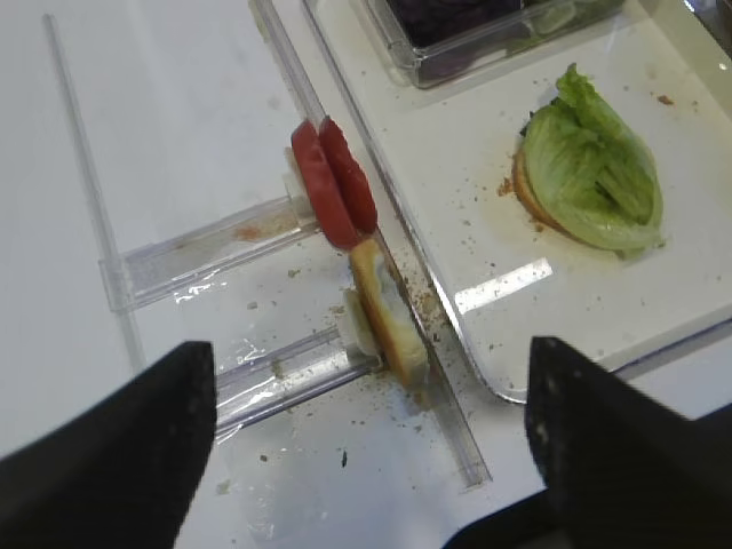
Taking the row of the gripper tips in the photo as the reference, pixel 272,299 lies above it.
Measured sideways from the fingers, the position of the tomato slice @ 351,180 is 8 mm left.
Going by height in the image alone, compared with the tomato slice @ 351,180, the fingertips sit lower.
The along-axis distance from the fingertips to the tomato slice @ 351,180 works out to 220 mm.
